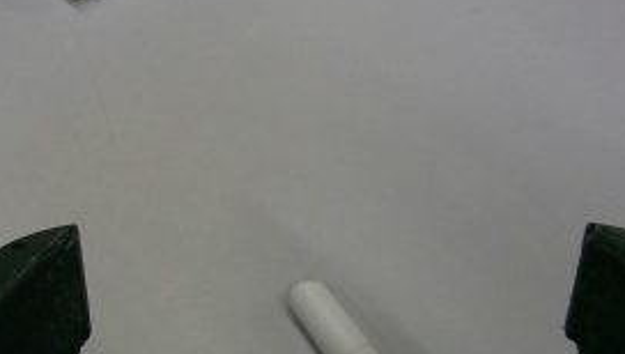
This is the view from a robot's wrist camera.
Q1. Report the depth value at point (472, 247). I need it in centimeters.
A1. 17.0cm

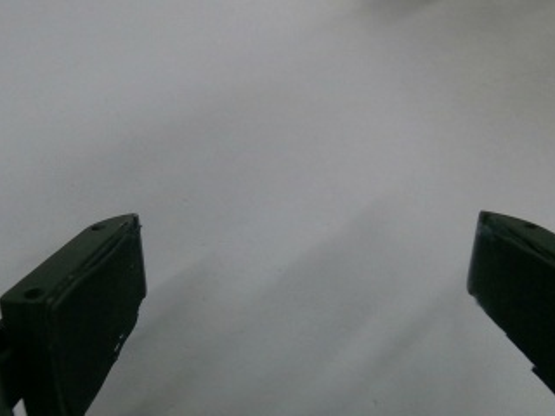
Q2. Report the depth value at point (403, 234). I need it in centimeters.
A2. 13.4cm

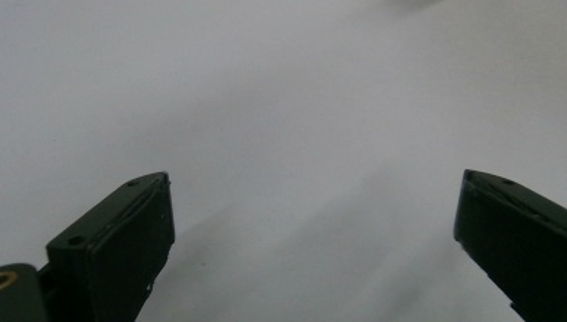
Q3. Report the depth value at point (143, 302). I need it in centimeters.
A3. 7.5cm

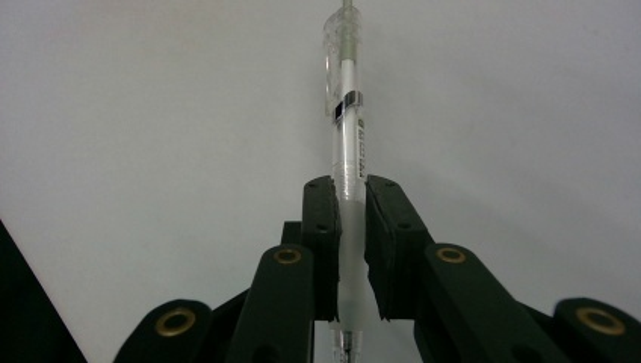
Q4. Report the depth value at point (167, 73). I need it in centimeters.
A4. 18.7cm

